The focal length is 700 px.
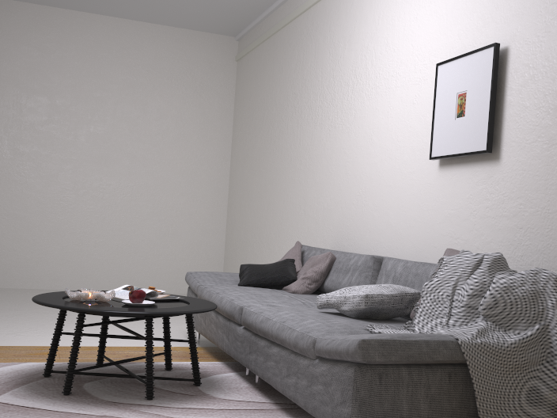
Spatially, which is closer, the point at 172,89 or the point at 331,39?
the point at 331,39

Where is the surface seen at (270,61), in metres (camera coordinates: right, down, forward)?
(-0.08, -1.56, 7.53)

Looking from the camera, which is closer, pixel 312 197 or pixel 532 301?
pixel 532 301

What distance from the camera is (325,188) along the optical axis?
5.87 metres

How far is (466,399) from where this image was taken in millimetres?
2684

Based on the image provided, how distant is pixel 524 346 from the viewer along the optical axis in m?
2.70

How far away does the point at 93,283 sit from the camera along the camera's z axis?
826 centimetres

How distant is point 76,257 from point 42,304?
16.4 ft

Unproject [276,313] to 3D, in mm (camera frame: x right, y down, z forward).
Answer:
(-10, 534, 3548)

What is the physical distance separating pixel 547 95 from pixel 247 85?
17.4 ft

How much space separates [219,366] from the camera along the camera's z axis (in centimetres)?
423

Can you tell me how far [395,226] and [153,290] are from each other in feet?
5.73

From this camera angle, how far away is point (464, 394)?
268 cm

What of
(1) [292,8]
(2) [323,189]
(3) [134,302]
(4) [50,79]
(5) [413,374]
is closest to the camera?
(5) [413,374]

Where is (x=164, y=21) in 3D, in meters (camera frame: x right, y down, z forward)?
(-1.33, -2.20, 8.40)

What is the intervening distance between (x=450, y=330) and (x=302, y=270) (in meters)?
2.18

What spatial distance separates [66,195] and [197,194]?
60.7 inches

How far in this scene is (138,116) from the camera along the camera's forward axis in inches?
332

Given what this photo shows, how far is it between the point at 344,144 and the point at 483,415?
323 centimetres

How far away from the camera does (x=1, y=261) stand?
7.93 metres

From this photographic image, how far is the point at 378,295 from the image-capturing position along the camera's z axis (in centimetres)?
336

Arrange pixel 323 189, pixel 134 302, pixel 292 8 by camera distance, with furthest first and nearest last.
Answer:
pixel 292 8 > pixel 323 189 > pixel 134 302

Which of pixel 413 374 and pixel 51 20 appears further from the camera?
pixel 51 20
